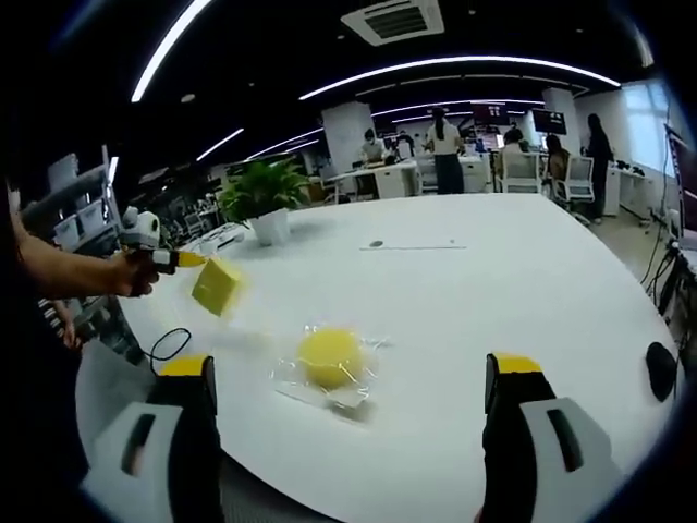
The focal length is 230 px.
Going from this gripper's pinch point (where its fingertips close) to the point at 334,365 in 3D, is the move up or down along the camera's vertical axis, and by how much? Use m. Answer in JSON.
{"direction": "down", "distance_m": 0.073}

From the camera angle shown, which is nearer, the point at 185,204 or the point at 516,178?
the point at 516,178

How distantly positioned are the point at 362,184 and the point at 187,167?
459.9 cm

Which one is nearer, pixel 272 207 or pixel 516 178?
pixel 272 207

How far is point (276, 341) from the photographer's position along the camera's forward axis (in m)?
0.361

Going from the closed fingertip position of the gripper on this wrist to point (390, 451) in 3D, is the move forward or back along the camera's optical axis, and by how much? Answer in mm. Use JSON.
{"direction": "forward", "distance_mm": 38}

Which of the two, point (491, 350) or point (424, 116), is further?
point (424, 116)

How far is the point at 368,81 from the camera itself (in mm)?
3780

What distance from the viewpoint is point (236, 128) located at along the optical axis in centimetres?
419.3

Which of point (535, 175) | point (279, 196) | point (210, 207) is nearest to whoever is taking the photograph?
point (279, 196)

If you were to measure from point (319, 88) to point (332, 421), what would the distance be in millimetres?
4665

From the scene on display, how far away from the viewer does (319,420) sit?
21.7cm

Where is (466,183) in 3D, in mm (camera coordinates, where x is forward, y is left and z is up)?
(2673, -1545, 984)

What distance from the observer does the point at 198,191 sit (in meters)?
4.909

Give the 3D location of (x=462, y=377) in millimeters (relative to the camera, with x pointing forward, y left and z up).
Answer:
(225, -134, -145)

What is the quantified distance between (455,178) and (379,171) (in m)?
1.079

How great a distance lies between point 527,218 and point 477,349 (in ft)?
1.925

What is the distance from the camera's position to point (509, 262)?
1.345 feet

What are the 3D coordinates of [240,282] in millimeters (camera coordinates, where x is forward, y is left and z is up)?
(344, 182, -42)

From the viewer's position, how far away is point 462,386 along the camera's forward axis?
0.214m

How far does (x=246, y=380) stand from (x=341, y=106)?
19.014 ft

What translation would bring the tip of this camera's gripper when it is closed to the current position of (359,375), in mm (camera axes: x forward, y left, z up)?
(134, 0, -93)

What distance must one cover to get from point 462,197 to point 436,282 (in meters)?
0.703

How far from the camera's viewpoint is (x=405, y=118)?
5.077m

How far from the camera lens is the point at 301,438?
0.638ft

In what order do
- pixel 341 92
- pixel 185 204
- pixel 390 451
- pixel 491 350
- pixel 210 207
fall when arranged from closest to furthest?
pixel 390 451, pixel 491 350, pixel 341 92, pixel 185 204, pixel 210 207

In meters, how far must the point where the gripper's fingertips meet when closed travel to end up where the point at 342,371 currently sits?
0.146
